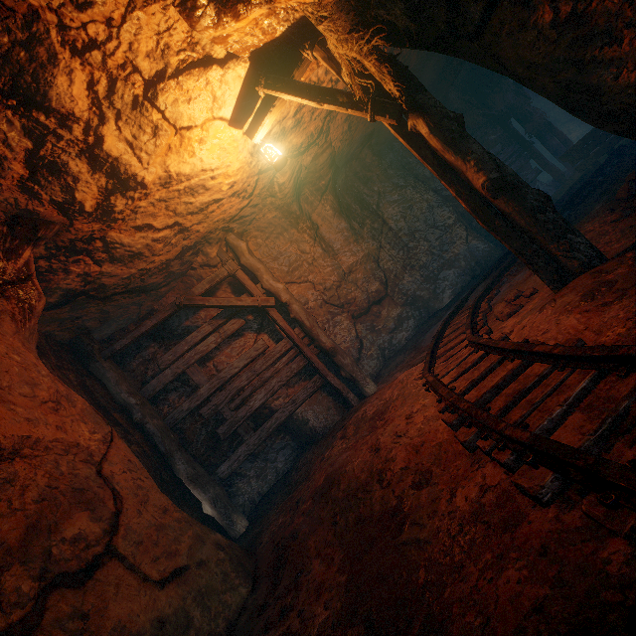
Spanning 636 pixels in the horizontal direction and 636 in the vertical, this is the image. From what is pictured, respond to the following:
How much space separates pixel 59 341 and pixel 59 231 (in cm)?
251

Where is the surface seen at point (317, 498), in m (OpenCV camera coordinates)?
(-0.01, 2.07, 3.64)

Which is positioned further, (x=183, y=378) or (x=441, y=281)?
(x=441, y=281)

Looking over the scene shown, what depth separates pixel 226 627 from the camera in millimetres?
2879

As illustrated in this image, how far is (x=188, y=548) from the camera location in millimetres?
3301

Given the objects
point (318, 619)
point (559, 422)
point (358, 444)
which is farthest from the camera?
point (358, 444)

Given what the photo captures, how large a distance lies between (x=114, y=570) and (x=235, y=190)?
17.4ft

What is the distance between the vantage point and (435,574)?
1.81m

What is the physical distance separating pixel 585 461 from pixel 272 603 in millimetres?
2809

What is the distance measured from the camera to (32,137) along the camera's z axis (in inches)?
115

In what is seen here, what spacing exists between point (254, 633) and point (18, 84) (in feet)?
16.0

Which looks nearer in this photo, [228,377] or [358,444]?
[358,444]

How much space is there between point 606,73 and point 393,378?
16.4ft

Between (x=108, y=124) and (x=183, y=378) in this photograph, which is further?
(x=183, y=378)

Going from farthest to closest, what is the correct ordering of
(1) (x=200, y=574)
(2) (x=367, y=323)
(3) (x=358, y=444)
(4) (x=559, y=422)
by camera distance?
1. (2) (x=367, y=323)
2. (3) (x=358, y=444)
3. (1) (x=200, y=574)
4. (4) (x=559, y=422)

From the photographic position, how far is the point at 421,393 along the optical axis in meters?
3.93

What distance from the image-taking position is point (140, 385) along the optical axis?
251 inches

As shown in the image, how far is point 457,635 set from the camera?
4.40ft

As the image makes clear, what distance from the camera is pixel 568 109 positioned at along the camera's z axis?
3.00 metres

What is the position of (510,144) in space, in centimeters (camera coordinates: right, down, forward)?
(637, -575, 1054)

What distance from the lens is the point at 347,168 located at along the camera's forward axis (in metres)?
8.47

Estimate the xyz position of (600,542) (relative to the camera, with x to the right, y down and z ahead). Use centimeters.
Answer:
(108, 86, 122)

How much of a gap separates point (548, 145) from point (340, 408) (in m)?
11.3
